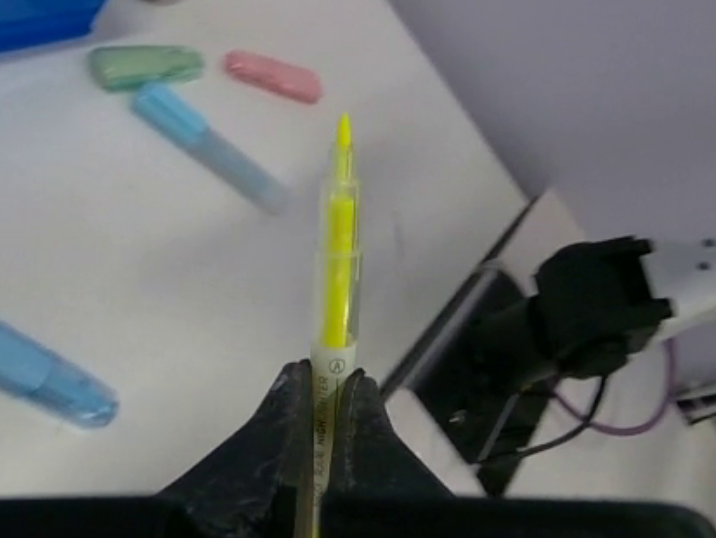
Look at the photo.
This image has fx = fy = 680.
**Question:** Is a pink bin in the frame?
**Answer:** no

**Question:** Point to a yellow pen, then give the depth in mm. If it isn't there, say 'missing'.
**Answer:** (338, 245), 131 mm

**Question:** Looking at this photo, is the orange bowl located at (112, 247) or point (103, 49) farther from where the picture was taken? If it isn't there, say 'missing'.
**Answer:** missing

